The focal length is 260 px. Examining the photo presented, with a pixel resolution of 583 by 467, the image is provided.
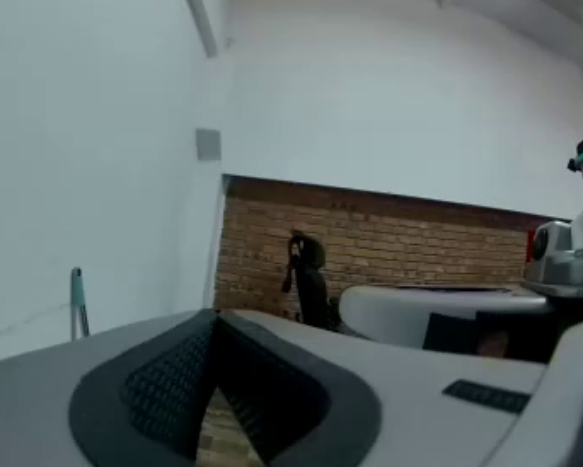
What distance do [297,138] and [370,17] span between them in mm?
1099

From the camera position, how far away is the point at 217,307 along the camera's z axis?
66.48 inches

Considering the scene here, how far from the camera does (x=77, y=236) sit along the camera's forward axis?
47.2 centimetres

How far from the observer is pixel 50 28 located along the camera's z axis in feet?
0.750

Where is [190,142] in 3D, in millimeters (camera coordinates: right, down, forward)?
(-516, -476, 1210)

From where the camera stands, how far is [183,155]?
3.718 ft

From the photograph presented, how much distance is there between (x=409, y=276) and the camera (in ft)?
6.056

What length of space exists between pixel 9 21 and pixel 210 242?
137.5cm

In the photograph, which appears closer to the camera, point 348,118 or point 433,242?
point 348,118

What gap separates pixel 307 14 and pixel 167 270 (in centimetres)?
187.4

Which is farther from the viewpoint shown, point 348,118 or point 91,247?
point 348,118

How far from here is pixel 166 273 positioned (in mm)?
1181

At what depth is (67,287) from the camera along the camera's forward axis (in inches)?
18.07

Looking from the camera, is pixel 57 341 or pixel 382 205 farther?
pixel 382 205

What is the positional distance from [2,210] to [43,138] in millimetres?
158

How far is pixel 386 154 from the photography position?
158.9 centimetres

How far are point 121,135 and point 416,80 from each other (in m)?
1.849

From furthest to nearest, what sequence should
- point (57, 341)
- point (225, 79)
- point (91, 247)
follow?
point (225, 79)
point (91, 247)
point (57, 341)

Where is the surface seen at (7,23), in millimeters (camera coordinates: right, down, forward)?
(-404, -310, 146)

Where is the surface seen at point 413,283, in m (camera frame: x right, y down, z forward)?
(0.855, 0.360, 1.854)

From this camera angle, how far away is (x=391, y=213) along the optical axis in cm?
178.1

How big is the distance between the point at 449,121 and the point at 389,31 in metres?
0.746

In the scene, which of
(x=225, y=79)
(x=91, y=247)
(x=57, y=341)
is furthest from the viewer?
(x=225, y=79)
